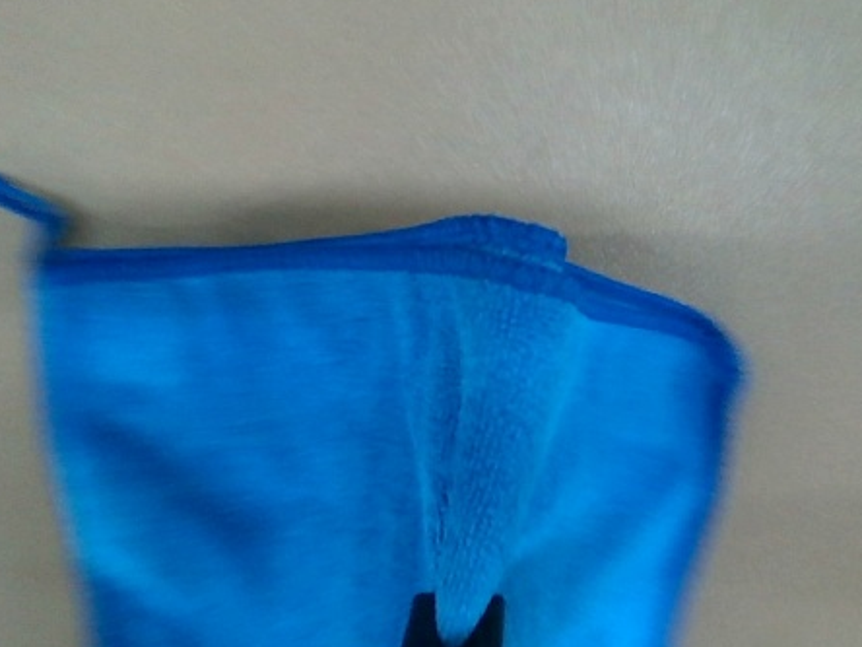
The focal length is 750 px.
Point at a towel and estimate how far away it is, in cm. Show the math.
Pixel: (311, 432)
Opposite edges: (51, 452), (710, 509)
Span in pixels = √((710 − 51)² + (509 − 452)²) = 661 px
Physical span ≈ 17.0 cm
Distance from the camera = focal length × physical span / span in pixels = 750 × 17.0 / 661 = 19.3 cm
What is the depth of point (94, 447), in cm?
18.7
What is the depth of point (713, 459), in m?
0.197
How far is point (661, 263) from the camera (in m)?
0.189
